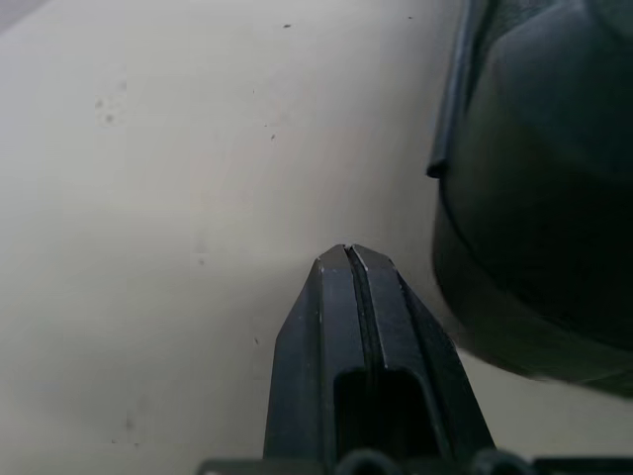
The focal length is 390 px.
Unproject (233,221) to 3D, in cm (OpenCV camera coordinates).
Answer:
(-2.4, -0.5, 11.5)

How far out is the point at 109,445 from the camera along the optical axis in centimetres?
8.8

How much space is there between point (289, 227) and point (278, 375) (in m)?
0.06

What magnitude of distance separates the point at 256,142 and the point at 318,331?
8.0 cm

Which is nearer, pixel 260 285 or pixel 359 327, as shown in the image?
pixel 359 327

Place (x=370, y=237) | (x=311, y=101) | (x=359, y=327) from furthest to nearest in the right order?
(x=311, y=101) > (x=370, y=237) > (x=359, y=327)

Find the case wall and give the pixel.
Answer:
[534,178]

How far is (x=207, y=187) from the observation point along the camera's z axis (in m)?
0.12

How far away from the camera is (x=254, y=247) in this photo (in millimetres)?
110

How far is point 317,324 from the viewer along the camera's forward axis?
6.9cm

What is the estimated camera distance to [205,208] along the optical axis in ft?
0.39

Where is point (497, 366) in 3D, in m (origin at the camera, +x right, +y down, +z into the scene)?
(0.037, 0.026, 0.080)

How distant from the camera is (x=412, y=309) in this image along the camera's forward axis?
0.07 m

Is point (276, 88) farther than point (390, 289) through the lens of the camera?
Yes

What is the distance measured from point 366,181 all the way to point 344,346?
2.65 inches

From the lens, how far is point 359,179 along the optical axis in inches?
4.70

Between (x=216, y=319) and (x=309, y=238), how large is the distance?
0.03 meters

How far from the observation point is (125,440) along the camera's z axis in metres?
0.09
